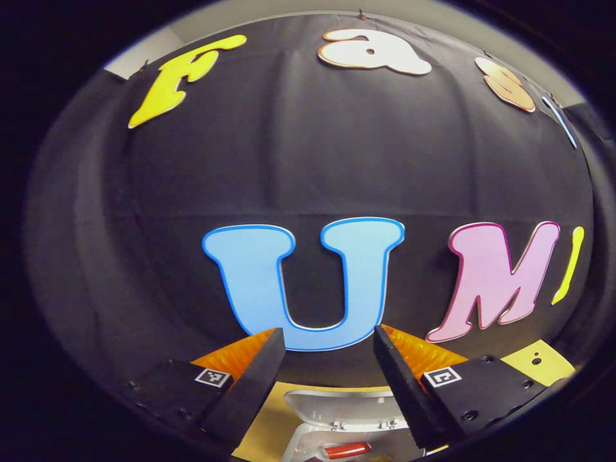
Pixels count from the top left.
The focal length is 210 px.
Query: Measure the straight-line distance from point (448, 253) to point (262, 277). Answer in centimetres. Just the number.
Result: 34.1
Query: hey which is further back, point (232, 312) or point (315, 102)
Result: point (232, 312)
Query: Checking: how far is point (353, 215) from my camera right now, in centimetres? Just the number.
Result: 31.8
